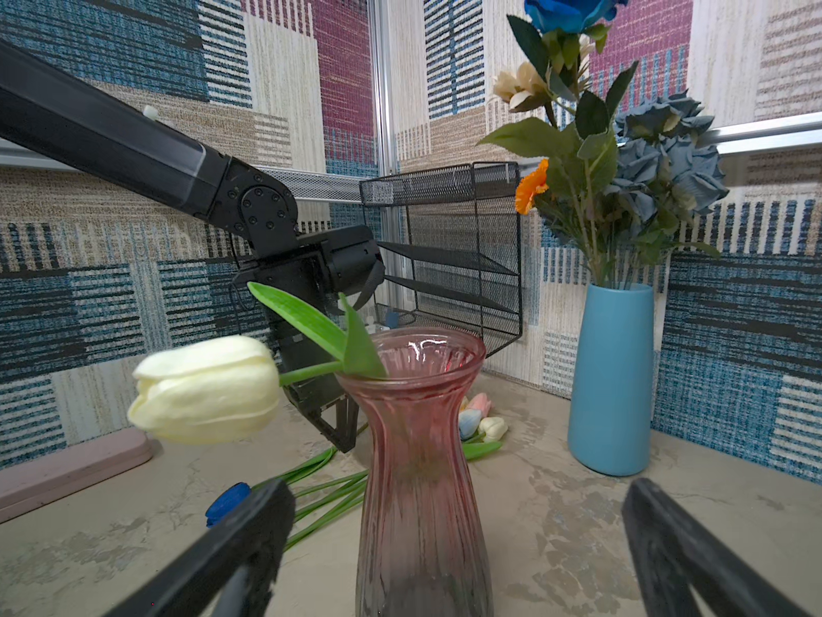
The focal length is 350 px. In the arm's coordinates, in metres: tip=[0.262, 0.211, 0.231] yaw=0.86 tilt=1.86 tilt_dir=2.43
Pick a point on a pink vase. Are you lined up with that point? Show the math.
Pink vase: at (424, 573)
Where the gripper would land if lowered straight down: below the image
Gap right in the image ≈ -0.022 m
Gap up in the image ≈ 0.100 m
Image right, in the arm's axes = (cos(yaw), sin(yaw)) = (cos(0.86), sin(0.86)) = (0.652, 0.758)
Image up, in the arm's axes = (-sin(yaw), cos(yaw)) = (-0.758, 0.652)
Move = gap right * image right + gap up * image up = -0.022 * (0.652, 0.758) + 0.100 * (-0.758, 0.652) = (-0.090, 0.049) m
Goal = tip + move = (0.262, 0.211) + (-0.090, 0.049) = (0.172, 0.260) m
Distance to move = sqrt((-0.090)^2 + 0.049^2) = 0.102 m
Lined up (within 0.02 m)? 0.102 >= 0.02, so no
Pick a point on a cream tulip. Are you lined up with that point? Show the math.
Cream tulip: at (208, 386)
Where the gripper would land if lowered straight down: below the image
Gap right in the image ≈ -0.081 m
Gap up in the image ≈ 0.025 m
Image right, in the arm's axes = (cos(yaw), sin(yaw)) = (cos(0.86), sin(0.86)) = (0.652, 0.758)
Image up, in the arm's axes = (-sin(yaw), cos(yaw)) = (-0.758, 0.652)
Move = gap right * image right + gap up * image up = -0.081 * (0.652, 0.758) + 0.025 * (-0.758, 0.652) = (-0.072, -0.045) m
Goal = tip + move = (0.262, 0.211) + (-0.072, -0.045) = (0.190, 0.166) m
Distance to move = sqrt((-0.072)^2 + (-0.045)^2) = 0.085 m
Lined up (within 0.02 m)? 0.085 >= 0.02, so no
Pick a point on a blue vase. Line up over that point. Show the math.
Blue vase: at (612, 378)
Where the gripper would land if lowered straight down: below the image
Gap right in the image ≈ 0.182 m
Gap up in the image ≈ 0.298 m
Image right, in the arm's axes = (cos(yaw), sin(yaw)) = (cos(0.86), sin(0.86)) = (0.652, 0.758)
Image up, in the arm's axes = (-sin(yaw), cos(yaw)) = (-0.758, 0.652)
Move = gap right * image right + gap up * image up = 0.182 * (0.652, 0.758) + 0.298 * (-0.758, 0.652) = (-0.107, 0.332) m
Goal = tip + move = (0.262, 0.211) + (-0.107, 0.332) = (0.155, 0.543) m
Distance to move = sqrt((-0.107)^2 + 0.332^2) = 0.349 m
Already lined up (within 0.02 m)? 0.349 >= 0.02, so no
